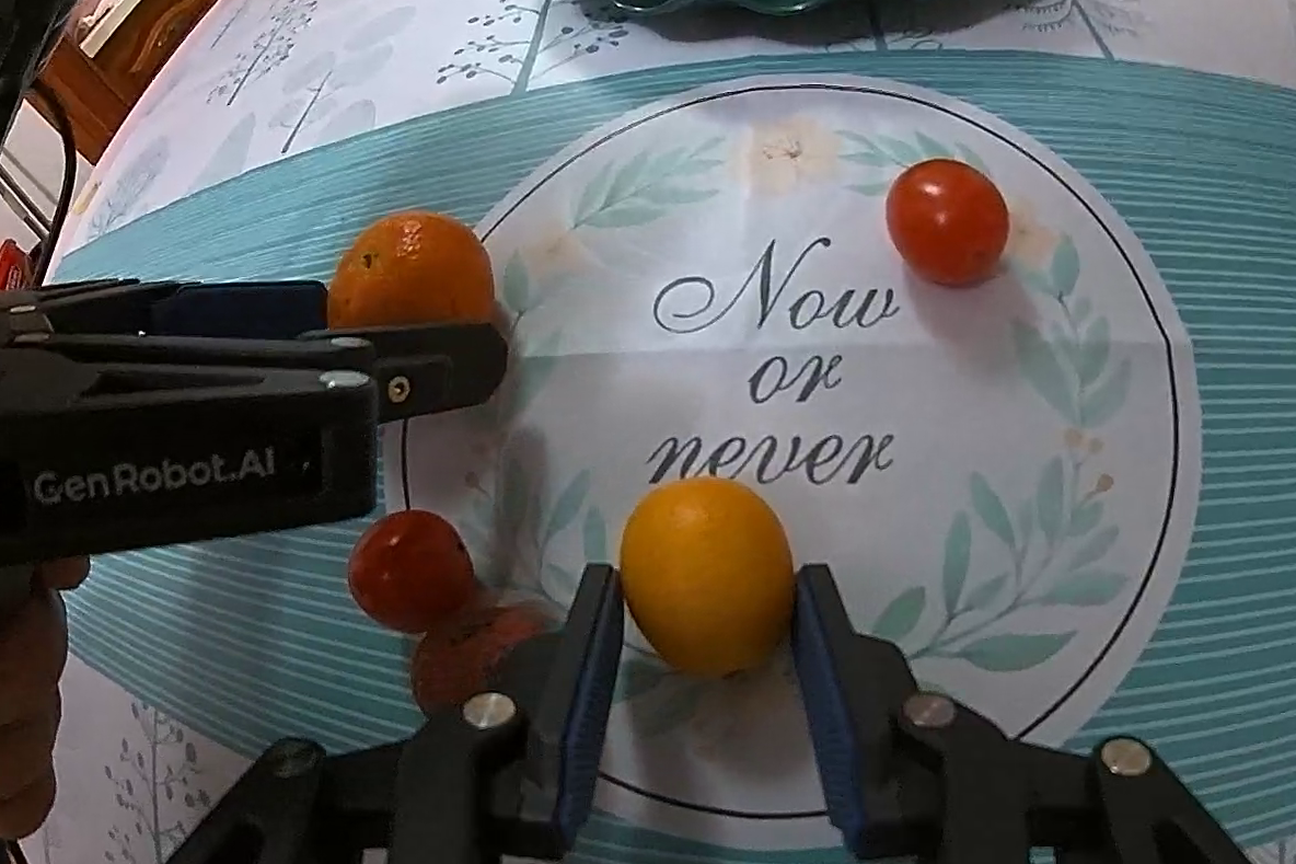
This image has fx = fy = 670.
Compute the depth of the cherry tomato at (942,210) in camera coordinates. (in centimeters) approximately 13.5 centimeters
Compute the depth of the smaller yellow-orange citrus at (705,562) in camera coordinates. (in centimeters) approximately 10.8 centimeters
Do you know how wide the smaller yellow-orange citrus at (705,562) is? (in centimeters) approximately 3.0 centimeters
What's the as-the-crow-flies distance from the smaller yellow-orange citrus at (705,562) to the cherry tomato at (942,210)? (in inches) approximately 3.5 inches
